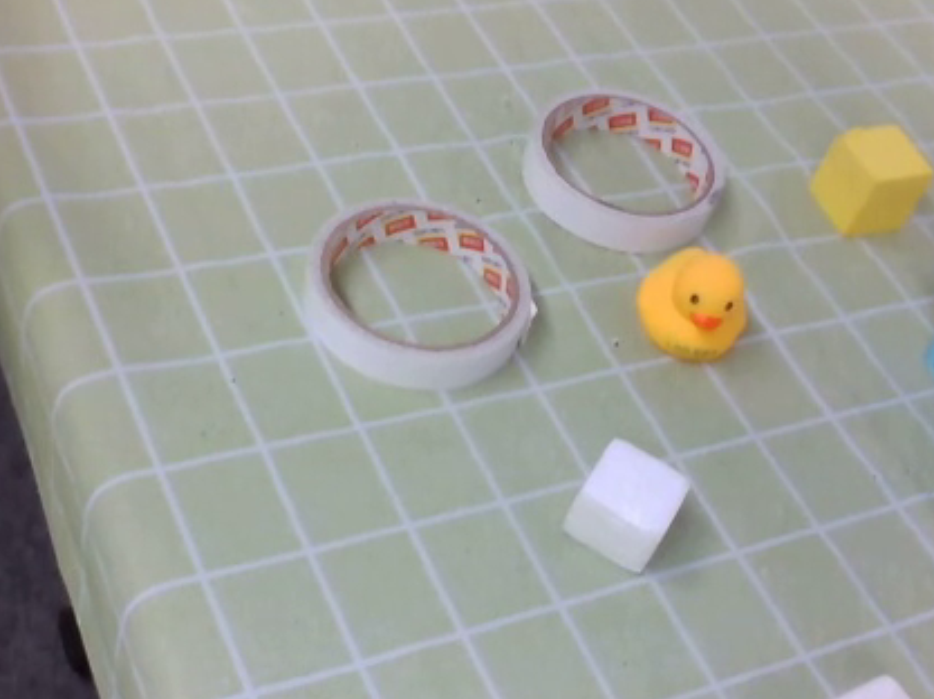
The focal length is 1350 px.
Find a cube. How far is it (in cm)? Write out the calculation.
Position in the image: (626, 505)
Edge pixels: (598, 553), (654, 458)
Apparent size = sqrt((654 - 598)**2 + (553 - 458)**2) = 110 px
Actual size ~ 4.1 cm
Depth = focal length * actual size / apparent size = 1350 * 4.1 / 110 = 50.3 cm
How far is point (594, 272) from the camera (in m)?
0.605
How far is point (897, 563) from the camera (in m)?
0.541
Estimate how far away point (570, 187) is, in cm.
60.6
